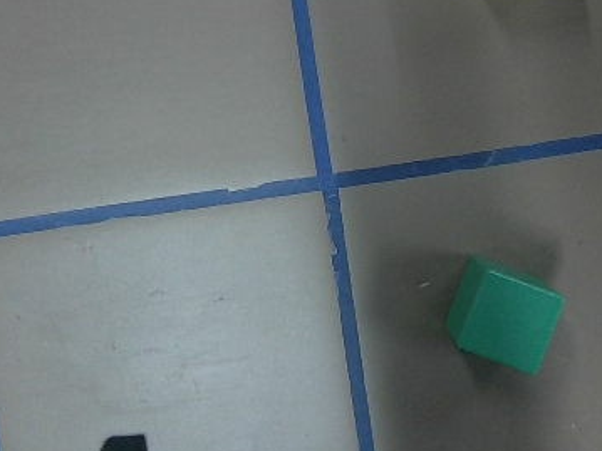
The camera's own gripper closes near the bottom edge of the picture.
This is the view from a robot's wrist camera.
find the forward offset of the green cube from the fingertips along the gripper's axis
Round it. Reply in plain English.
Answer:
Along the tool axis, the green cube sits beyond the tool tip by 28 cm.
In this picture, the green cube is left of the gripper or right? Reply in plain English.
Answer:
Relative to the gripper, the green cube is on the right.
